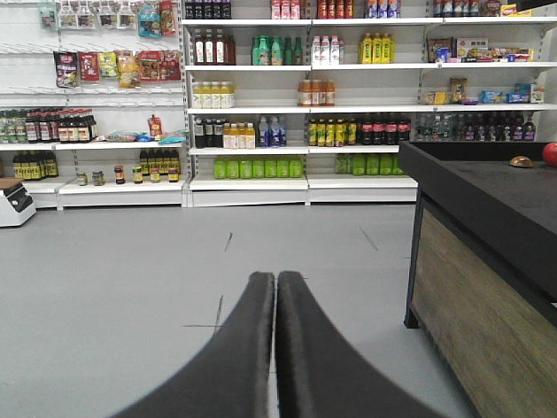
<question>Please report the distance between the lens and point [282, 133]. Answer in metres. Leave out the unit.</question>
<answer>3.24</answer>
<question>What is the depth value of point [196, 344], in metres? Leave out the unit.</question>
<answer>1.67</answer>
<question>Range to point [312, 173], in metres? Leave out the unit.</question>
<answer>3.58</answer>
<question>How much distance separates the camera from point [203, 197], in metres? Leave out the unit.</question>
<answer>3.21</answer>
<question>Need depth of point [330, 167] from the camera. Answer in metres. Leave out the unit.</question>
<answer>3.57</answer>
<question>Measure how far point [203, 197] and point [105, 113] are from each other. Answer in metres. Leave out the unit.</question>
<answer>1.03</answer>
